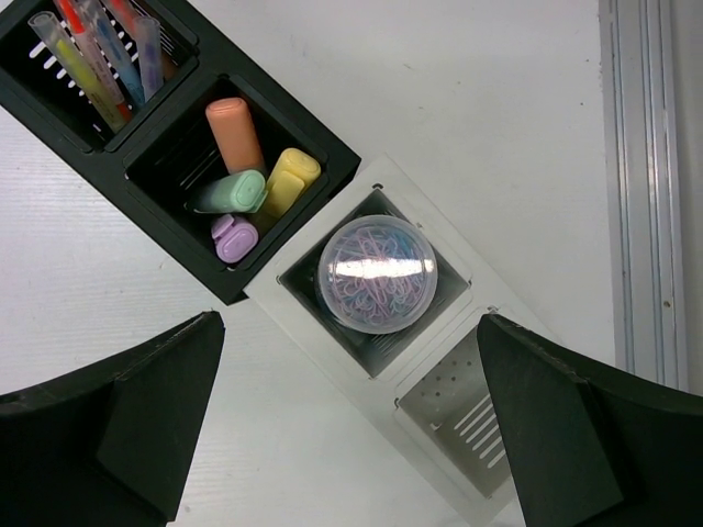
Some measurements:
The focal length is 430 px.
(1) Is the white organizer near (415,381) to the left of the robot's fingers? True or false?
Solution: False.
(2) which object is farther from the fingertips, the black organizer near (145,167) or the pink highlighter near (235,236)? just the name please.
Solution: black organizer
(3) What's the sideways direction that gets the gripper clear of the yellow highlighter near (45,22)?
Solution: right
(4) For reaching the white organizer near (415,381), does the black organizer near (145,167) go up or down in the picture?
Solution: down
